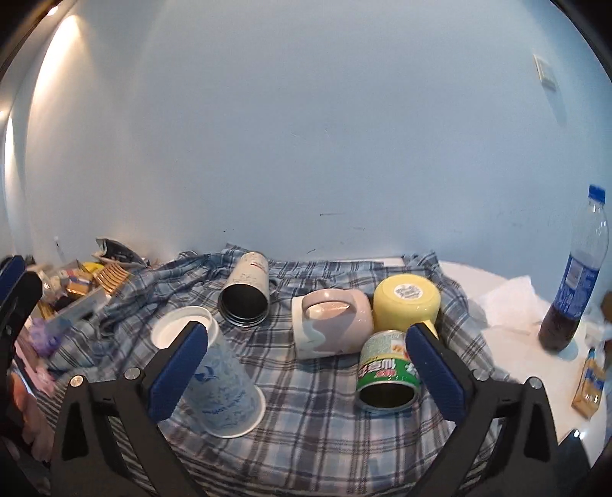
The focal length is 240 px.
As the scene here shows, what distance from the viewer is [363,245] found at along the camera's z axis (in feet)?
1.699

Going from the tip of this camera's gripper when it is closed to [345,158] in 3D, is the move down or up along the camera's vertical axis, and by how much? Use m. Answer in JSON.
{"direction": "up", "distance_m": 0.232}

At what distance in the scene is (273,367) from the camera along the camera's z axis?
27.7 centimetres

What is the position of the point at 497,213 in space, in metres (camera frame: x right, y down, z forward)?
(0.466, -0.103, 0.423)

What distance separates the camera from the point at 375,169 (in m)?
0.442

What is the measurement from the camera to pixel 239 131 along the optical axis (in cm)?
44.4

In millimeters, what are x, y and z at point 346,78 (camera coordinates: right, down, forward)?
(81, -352, 365)

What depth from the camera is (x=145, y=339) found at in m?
0.335

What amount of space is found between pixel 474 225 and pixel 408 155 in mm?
234

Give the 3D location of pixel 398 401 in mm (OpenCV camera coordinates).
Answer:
(95, 150, 194)

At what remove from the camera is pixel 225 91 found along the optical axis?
40.3 centimetres

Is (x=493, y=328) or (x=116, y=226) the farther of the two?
(x=116, y=226)

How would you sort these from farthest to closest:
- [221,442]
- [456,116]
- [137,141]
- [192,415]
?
[137,141] → [456,116] → [192,415] → [221,442]

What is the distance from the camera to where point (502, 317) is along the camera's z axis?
10.69 inches

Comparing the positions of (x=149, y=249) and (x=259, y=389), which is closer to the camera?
(x=259, y=389)

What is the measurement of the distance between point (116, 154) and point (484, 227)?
3.393 feet

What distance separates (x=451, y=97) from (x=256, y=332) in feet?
1.938

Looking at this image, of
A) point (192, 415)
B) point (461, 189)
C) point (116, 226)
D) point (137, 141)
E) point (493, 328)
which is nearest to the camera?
point (192, 415)

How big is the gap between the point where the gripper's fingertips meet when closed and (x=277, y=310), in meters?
0.273

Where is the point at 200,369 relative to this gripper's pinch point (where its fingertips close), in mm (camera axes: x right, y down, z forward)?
(-81, 50, 22)

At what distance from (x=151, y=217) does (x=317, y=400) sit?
63.1 centimetres

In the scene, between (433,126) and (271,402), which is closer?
(271,402)

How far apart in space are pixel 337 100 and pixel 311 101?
5.3 cm

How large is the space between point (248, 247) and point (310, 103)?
35.9cm

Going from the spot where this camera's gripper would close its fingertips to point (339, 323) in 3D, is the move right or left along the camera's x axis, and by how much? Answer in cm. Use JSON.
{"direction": "right", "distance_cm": 3.7}

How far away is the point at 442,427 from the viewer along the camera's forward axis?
0.505 ft

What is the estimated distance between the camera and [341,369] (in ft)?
0.864
